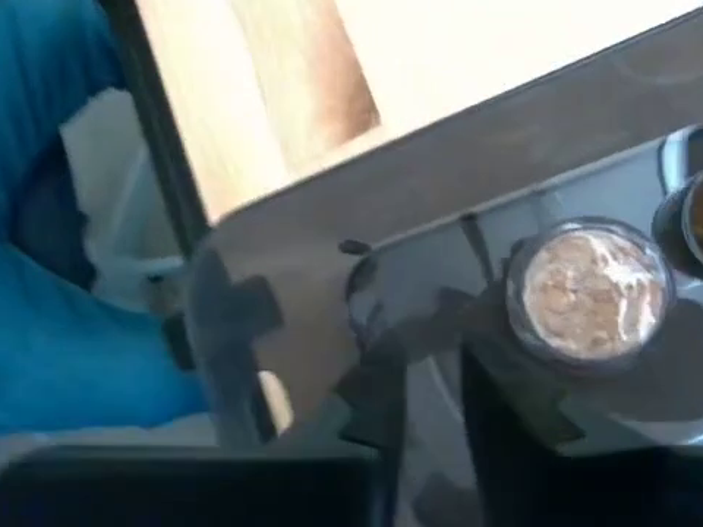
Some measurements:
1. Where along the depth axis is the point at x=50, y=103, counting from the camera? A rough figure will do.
0.66 m
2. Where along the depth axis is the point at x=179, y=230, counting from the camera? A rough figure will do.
0.23 m
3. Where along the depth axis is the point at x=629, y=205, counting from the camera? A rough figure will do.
0.15 m
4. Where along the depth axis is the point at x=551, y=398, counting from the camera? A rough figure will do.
0.07 m
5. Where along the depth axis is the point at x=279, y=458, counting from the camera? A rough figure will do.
0.03 m
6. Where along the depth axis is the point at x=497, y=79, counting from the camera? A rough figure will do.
0.17 m
